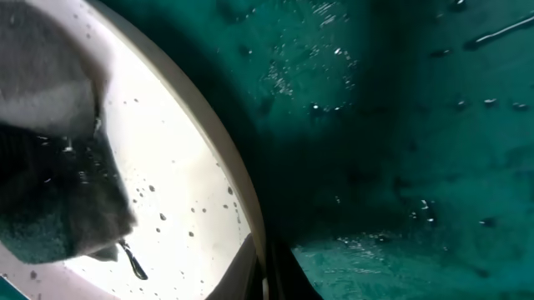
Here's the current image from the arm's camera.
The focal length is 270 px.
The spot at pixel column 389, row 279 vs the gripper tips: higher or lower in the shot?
Lower
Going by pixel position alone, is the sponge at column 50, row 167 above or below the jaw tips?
Above
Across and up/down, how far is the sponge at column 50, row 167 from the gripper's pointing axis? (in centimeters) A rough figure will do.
8 centimeters left, 2 centimeters up
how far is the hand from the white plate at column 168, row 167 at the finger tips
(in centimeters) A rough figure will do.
About 4 centimeters
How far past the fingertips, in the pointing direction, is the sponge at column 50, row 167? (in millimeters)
About 17 millimeters
